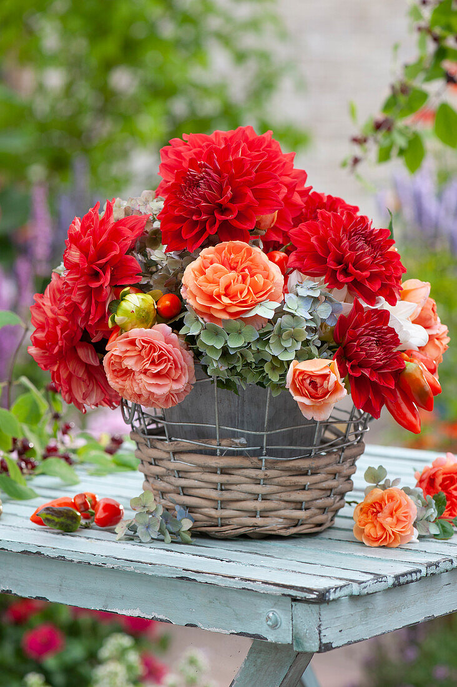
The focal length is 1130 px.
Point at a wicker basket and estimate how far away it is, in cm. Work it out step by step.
Position in the image: (248, 461)
Endpoints: (137, 444), (351, 473)
Apparent size = √((351 − 137)² + (473 − 444)²) = 216 px
Physical size ≈ 20.3 cm
Depth = focal length × physical size / apparent size = 1130 × 20.3 / 216 = 106.2 cm
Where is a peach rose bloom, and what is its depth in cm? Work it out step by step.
Position in the image: (231, 282)
Endpoints: (181, 288), (283, 276)
Apparent size = √((283 − 181)² + (288 − 276)²) = 103 px
Physical size ≈ 8.9 cm
Depth = focal length × physical size / apparent size = 1130 × 8.9 / 103 = 97.6 cm
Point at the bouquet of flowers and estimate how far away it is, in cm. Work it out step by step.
Position in the image: (238, 291)
Endpoints: (53, 274), (444, 325)
Apparent size = √((444 − 53)² + (325 − 274)²) = 394 px
Physical size ≈ 35.4 cm
Depth = focal length × physical size / apparent size = 1130 × 35.4 / 394 = 101.5 cm
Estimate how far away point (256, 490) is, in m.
1.045
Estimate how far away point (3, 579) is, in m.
1.074
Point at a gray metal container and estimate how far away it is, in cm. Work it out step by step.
Position in the image: (243, 421)
Endpoints: (165, 410), (320, 433)
Apparent size = √((320 − 165)² + (433 − 410)²) = 157 px
Physical size ≈ 14.7 cm
Depth = focal length × physical size / apparent size = 1130 × 14.7 / 157 = 105.8 cm
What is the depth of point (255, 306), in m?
0.985
